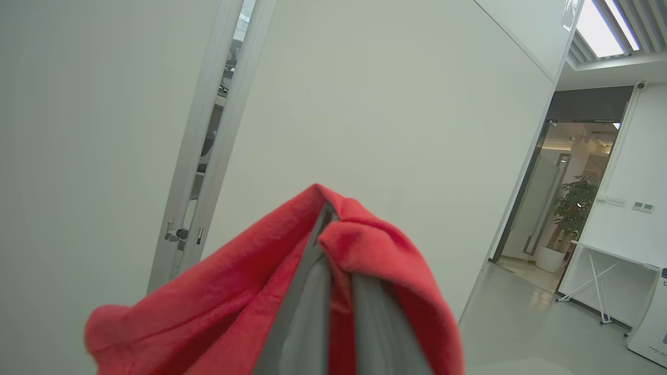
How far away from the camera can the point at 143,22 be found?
15.84 inches

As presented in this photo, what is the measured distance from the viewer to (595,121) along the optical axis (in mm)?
3144

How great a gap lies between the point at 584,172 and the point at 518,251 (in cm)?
152.8

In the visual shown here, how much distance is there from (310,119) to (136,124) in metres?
0.32

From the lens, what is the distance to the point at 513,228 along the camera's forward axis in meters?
3.66

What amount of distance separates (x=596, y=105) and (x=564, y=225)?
69.10 inches

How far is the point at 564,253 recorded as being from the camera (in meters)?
3.72

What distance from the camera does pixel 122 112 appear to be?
42.0 centimetres

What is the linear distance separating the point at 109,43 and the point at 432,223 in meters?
0.84

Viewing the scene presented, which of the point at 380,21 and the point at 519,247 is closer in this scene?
the point at 380,21

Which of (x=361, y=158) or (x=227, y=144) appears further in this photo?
(x=361, y=158)

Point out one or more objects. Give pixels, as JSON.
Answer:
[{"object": "shorts", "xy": [250, 291]}]

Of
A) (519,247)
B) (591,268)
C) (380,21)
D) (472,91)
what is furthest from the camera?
(519,247)

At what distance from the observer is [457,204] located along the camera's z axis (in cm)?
81.0

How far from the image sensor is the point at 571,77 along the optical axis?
3119 mm

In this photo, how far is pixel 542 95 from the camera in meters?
0.87

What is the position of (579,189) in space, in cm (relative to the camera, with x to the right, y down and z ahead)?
(364.7, 2.7, 364.4)

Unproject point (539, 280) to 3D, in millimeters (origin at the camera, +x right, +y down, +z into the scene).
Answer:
(2763, 1252, 3318)
